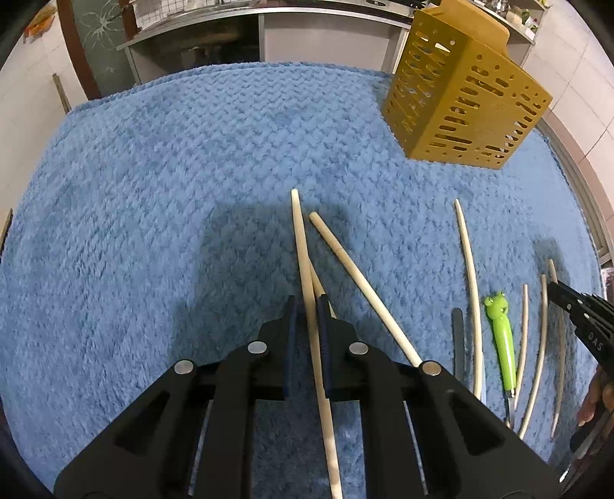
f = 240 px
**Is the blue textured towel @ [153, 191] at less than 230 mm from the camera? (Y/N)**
Y

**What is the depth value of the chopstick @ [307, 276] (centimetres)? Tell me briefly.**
The camera sees the chopstick @ [307, 276] at a depth of 13.6 cm.

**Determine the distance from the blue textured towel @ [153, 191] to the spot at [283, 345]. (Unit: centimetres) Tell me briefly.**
Straight-line distance, the blue textured towel @ [153, 191] to the spot at [283, 345]: 15.4 cm.

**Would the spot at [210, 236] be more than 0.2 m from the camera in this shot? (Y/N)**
N

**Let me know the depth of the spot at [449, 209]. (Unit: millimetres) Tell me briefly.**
The depth of the spot at [449, 209] is 173 mm.

